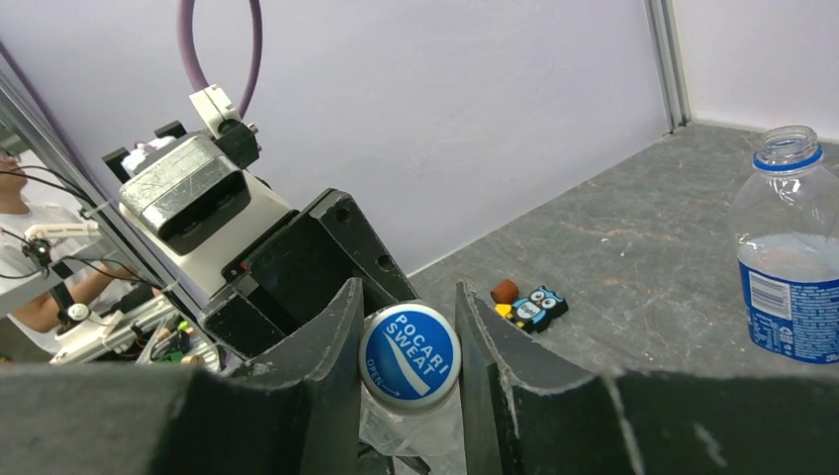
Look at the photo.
Seen from the camera, does reaching the white cap near (409, 351) from its left put the hand between the bottle near (785, 205) and the white cap near (409, 351)?
Answer:
no
Which side of the white cap near (409, 351), left or right, should a spoon go if it must sit between the white cap near (409, 351) and the bottle near (785, 205) in the picture?
Answer:
right
